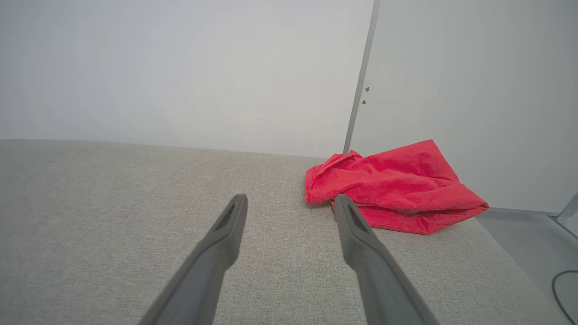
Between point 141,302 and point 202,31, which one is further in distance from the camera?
point 202,31

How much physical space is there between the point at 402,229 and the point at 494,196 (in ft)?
2.794

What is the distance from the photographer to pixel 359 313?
197 millimetres

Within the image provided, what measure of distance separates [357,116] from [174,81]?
1.748 feet

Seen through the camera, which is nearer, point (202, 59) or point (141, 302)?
point (141, 302)

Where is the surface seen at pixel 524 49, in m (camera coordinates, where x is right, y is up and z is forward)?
(0.680, 0.375, 0.597)

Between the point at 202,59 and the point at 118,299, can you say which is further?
the point at 202,59

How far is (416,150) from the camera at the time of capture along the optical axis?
1.146 feet

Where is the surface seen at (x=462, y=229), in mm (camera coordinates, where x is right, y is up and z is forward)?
(247, -71, 310)

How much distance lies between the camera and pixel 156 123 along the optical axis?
64.8 centimetres

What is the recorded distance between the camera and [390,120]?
69.9 centimetres

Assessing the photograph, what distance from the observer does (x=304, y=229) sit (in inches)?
10.75

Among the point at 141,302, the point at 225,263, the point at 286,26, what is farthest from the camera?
the point at 286,26

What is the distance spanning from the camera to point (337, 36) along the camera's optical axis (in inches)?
21.14

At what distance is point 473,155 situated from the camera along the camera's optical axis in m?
0.753

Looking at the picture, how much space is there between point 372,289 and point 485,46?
85.0 cm

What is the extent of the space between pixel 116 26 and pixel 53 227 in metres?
0.536

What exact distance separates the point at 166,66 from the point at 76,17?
0.234 m

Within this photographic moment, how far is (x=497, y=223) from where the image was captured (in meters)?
0.915

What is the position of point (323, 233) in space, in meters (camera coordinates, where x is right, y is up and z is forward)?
(0.043, -0.065, 0.271)

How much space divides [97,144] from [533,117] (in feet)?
4.052

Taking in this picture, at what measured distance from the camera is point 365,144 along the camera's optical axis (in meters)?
0.742

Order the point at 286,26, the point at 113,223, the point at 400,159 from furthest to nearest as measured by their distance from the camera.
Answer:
the point at 286,26 > the point at 400,159 > the point at 113,223
